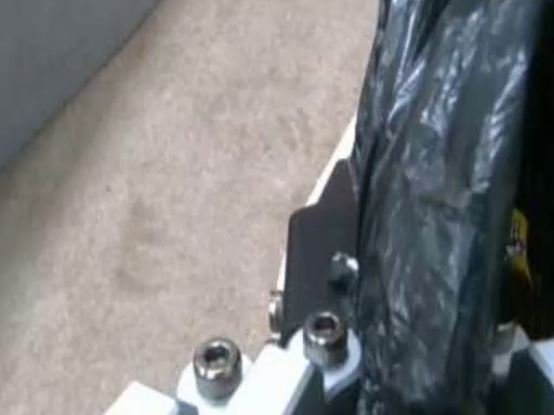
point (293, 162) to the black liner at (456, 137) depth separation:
0.471 m
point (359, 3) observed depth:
0.669 m
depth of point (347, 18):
0.658 m
